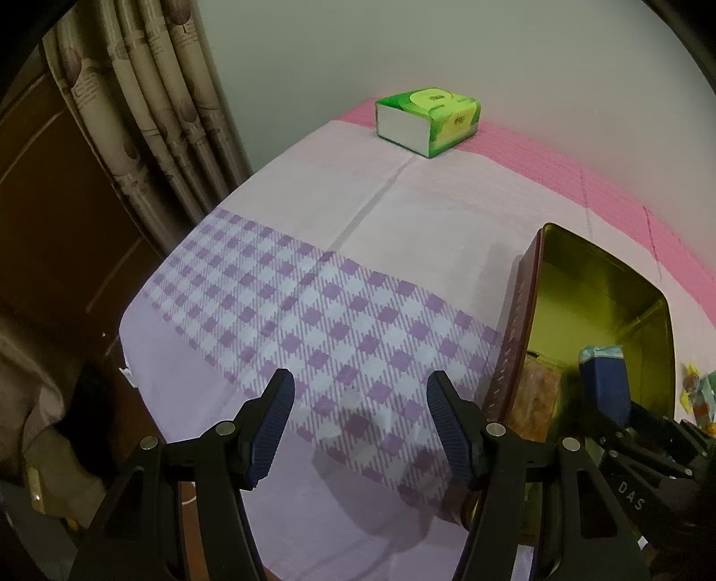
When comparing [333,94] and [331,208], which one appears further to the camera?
[333,94]

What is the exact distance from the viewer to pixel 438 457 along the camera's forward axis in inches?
6.12

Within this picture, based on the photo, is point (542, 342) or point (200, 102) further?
point (200, 102)

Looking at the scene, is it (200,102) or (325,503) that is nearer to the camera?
(325,503)

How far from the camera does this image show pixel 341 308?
0.708 feet

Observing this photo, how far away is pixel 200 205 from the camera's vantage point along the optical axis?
796 millimetres

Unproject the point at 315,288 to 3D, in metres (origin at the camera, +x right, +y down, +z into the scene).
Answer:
(-0.035, -0.012, 0.227)

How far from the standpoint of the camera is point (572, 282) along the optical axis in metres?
0.21

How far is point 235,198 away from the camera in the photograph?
0.998 feet

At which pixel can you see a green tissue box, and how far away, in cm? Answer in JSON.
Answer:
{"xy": [427, 120], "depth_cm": 27.8}

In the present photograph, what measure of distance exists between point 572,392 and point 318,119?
28.90 inches

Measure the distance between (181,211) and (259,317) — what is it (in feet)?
2.69

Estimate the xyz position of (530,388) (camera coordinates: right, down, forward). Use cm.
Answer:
(11.8, 5.9, 15.4)

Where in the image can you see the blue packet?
(604, 384)

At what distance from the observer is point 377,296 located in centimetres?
21.8

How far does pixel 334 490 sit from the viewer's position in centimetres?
14.8

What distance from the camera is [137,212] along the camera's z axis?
0.61m

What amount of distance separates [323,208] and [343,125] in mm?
219

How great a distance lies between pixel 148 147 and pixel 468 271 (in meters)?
0.87
